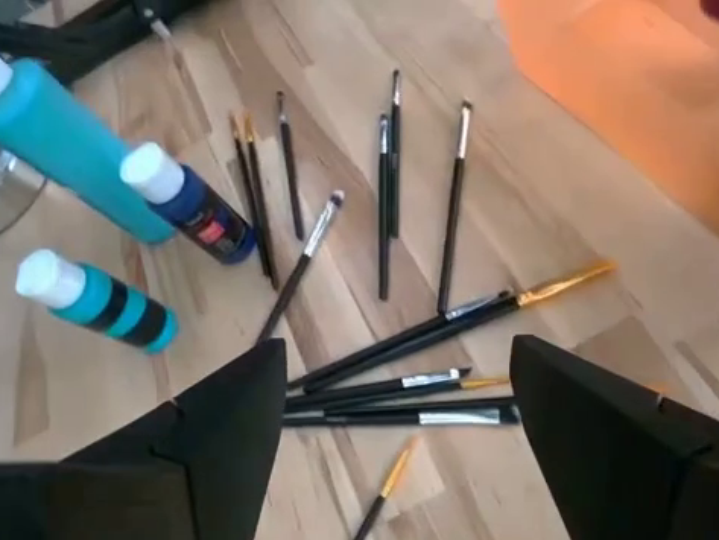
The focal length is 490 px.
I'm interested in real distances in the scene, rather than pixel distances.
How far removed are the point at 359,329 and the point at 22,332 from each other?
0.276 metres

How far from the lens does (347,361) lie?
283 millimetres

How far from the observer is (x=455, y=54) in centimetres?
36.0

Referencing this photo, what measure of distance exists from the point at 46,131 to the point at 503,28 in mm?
308

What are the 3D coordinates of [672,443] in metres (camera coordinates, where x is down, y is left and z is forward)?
(0.022, -0.039, 0.061)

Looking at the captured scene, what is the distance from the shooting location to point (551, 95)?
1.043 ft

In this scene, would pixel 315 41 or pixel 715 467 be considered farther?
pixel 315 41

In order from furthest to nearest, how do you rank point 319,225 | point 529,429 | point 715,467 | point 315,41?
1. point 315,41
2. point 319,225
3. point 529,429
4. point 715,467

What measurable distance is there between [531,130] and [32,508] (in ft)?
1.071

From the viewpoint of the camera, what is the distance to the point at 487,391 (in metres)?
0.257

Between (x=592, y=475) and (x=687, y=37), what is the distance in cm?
33.6

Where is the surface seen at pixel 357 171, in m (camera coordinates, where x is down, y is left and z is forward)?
(-0.069, 0.001, 0.344)

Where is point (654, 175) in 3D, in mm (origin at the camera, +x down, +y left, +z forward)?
(-53, -167, 276)

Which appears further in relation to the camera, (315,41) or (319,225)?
(315,41)

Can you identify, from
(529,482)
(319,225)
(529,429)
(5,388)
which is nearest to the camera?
(529,429)

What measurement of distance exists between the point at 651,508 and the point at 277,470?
9.48 inches

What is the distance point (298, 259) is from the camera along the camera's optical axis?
12.79 inches

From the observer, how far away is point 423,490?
0.810 feet

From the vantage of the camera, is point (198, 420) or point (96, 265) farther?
point (96, 265)

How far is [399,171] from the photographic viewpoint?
0.332 meters

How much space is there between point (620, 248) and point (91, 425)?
34.4cm

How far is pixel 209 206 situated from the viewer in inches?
11.65

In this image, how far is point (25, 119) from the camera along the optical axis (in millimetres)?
261
